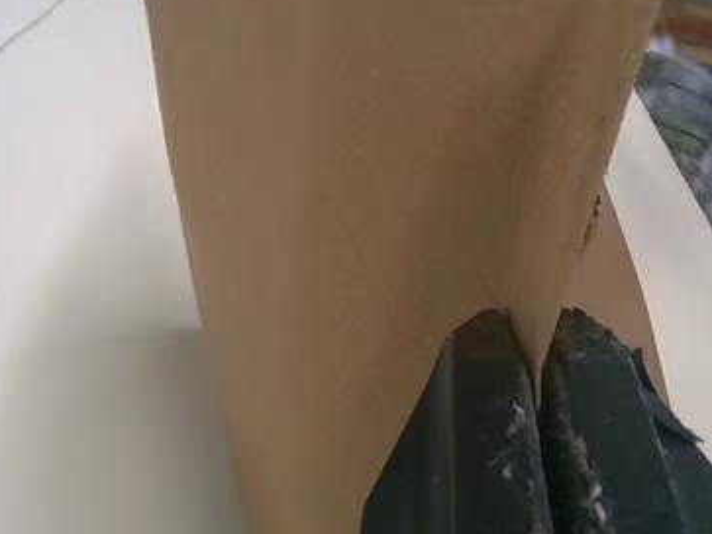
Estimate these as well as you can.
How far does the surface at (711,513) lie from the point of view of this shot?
about 6 cm
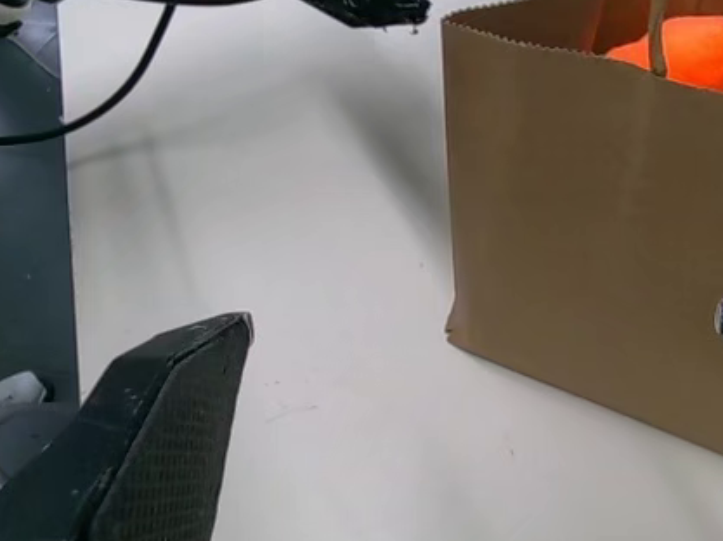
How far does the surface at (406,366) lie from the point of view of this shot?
about 29 cm
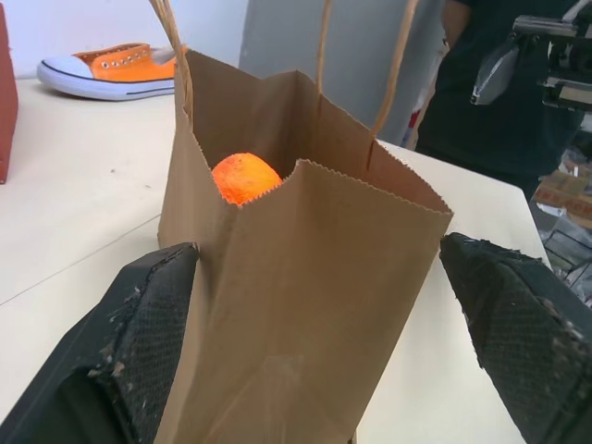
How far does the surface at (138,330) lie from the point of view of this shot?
about 6 cm
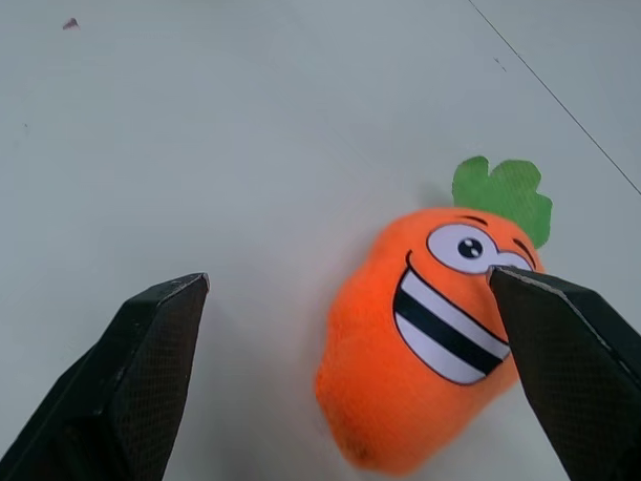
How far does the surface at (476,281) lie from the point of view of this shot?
about 12 cm
